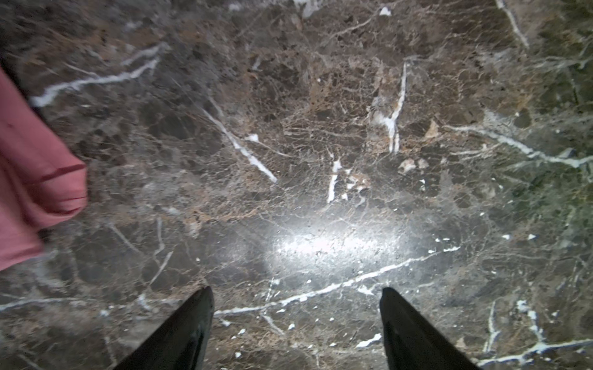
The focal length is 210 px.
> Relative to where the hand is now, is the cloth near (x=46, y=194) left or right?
Left.
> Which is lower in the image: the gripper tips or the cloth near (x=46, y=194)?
The gripper tips.
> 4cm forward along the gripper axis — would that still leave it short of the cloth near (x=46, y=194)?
Yes.
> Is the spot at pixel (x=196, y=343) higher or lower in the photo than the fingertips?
Lower.
